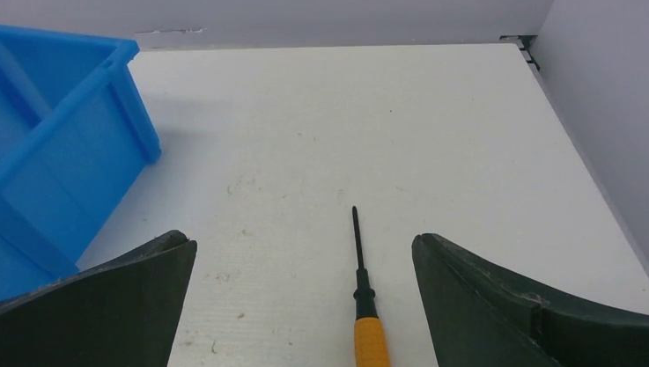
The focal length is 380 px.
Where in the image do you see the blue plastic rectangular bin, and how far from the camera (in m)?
(36, 158), 0.247 m

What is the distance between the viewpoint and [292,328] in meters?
0.274

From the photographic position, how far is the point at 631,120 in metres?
0.366

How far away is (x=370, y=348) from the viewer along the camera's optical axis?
24.6 centimetres

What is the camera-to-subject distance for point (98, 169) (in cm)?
31.1

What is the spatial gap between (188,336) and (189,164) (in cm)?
17.4

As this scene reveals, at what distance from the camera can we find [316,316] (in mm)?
279

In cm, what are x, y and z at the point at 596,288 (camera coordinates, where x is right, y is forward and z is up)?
(20.7, 29.3, -8.0)

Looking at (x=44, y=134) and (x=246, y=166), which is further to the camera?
(x=246, y=166)

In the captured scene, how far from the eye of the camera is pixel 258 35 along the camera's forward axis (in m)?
0.532

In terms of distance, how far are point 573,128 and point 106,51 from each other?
49.0 cm

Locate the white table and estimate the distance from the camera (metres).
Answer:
(432, 114), 0.422 metres

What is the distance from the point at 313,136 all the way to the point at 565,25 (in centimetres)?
34.3

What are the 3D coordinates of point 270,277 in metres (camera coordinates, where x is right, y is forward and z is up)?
(-0.043, 0.299, -0.075)

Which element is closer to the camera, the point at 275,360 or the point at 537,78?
the point at 275,360

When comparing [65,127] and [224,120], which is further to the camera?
[224,120]

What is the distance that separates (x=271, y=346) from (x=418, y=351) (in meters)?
0.102

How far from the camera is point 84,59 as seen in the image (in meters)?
0.332

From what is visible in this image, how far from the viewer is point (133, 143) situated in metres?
0.348
